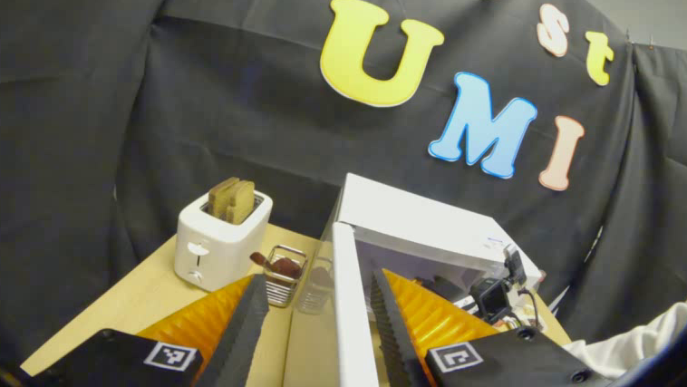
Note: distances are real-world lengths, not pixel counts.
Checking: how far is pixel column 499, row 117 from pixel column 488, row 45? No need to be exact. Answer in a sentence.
My estimate is 28 cm.
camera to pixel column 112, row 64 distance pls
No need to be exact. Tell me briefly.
Around 50 cm.
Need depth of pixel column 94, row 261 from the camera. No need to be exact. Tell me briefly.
68 cm from the camera.
